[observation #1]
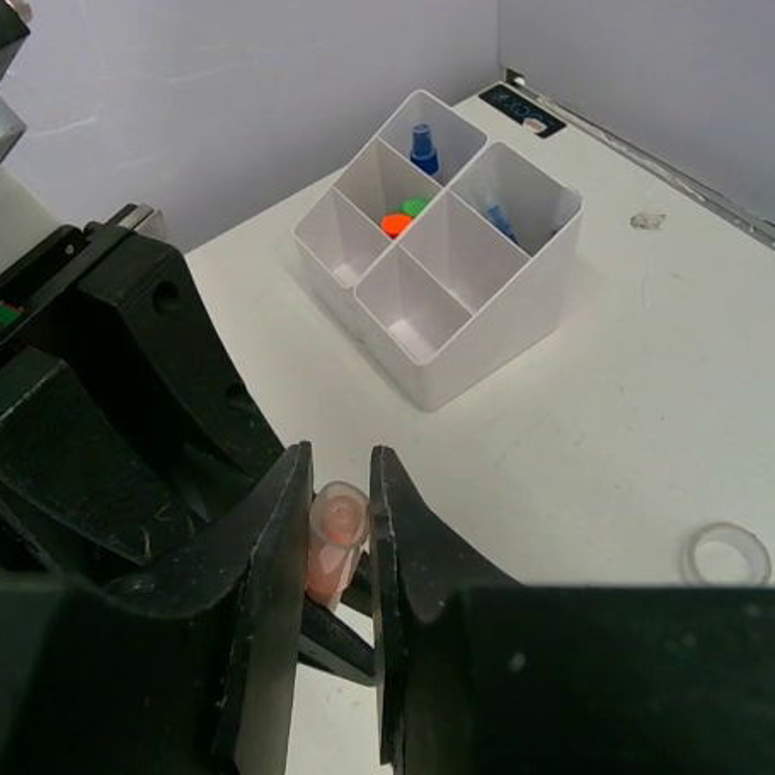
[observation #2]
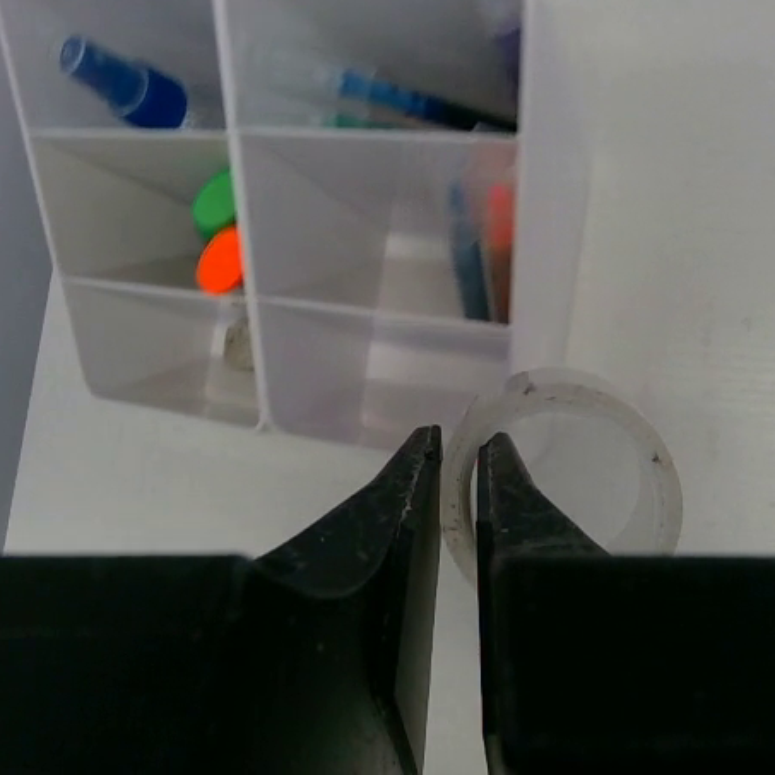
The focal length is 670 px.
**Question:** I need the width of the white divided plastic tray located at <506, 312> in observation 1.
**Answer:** approx. 21.6 centimeters

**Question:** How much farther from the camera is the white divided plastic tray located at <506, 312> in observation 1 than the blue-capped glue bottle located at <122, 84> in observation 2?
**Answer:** 26.1 centimeters

